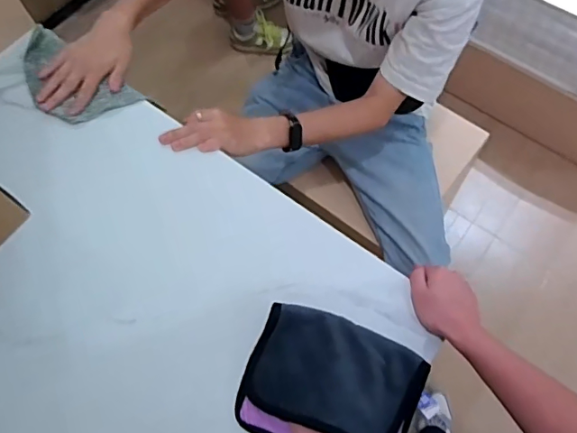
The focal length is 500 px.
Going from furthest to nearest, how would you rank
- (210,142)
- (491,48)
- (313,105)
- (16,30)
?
(491,48)
(313,105)
(16,30)
(210,142)

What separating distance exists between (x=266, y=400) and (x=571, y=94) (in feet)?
4.31

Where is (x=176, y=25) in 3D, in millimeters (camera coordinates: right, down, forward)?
(-389, -668, 1784)

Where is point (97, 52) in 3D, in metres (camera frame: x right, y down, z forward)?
(-0.284, -0.246, 0.774)

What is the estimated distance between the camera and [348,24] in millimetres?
876

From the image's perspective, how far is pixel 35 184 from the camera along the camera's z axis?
2.261 feet

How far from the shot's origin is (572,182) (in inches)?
60.50

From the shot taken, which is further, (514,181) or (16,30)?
(514,181)

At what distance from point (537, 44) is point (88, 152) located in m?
1.24

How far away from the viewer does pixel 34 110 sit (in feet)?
2.47

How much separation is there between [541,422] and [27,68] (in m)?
0.82

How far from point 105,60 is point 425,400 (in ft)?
2.14

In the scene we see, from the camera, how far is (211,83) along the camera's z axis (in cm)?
181.6

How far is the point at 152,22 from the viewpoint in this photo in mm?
1733

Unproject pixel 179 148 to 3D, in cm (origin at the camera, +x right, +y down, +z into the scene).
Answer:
(-15.1, -9.6, 72.1)

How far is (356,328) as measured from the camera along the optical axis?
0.59 meters

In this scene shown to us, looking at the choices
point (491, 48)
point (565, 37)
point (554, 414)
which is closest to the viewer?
point (554, 414)

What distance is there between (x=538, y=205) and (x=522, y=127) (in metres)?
0.27

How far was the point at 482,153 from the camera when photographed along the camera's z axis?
1649 millimetres

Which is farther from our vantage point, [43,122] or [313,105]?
[313,105]

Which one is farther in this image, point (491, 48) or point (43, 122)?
point (491, 48)

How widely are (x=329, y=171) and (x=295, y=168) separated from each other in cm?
8.3

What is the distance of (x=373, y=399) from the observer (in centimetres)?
54.5
